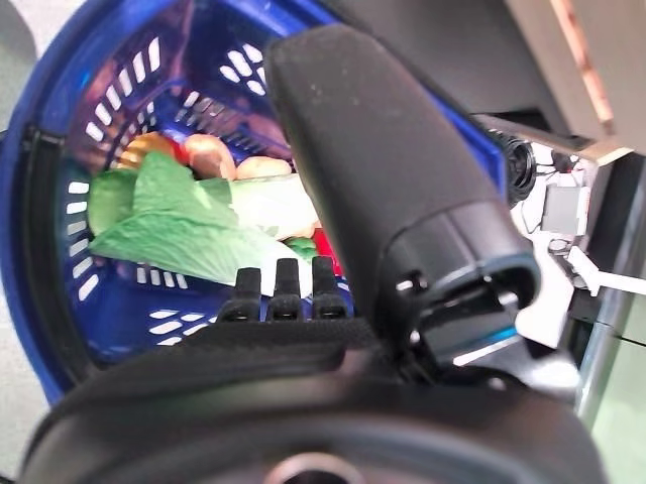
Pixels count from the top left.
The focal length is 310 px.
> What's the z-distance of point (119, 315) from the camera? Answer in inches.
10.0 in.
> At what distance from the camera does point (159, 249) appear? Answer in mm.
252 mm.
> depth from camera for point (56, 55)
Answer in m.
0.158 m.
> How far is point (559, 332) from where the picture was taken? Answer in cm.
102.5 cm.
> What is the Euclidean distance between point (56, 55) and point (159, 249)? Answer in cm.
14.0 cm.
